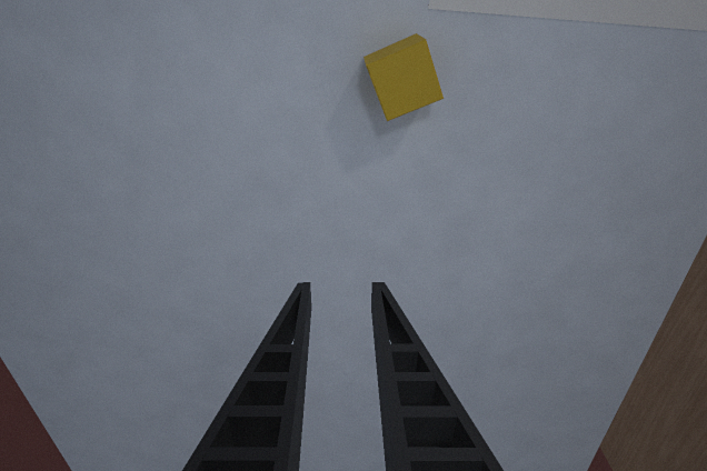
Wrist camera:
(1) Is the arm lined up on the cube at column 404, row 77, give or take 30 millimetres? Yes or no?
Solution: No
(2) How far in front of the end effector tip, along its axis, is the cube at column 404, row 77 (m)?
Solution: 0.276
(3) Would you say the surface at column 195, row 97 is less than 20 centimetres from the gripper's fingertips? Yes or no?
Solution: No
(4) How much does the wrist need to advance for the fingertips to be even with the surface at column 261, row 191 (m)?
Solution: 0.341
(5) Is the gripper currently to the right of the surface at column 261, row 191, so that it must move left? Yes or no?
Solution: Yes
